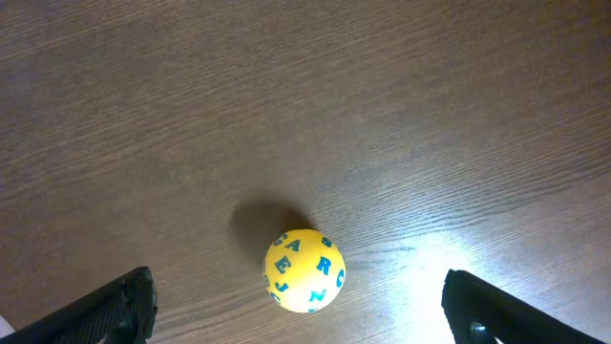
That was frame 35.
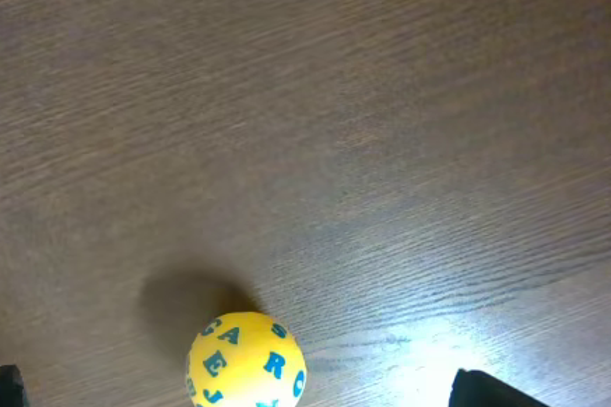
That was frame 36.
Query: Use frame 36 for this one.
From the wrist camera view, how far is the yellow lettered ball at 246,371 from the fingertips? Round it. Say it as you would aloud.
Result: Fourteen centimetres.
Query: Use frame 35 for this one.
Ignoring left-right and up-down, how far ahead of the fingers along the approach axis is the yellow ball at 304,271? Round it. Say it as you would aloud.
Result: Ten centimetres.
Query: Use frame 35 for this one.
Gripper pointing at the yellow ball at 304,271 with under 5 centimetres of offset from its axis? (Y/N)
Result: N.
